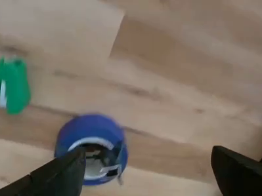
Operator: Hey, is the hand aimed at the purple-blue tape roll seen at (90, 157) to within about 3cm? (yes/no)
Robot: no
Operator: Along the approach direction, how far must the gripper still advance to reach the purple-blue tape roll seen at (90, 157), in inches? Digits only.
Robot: 2.0
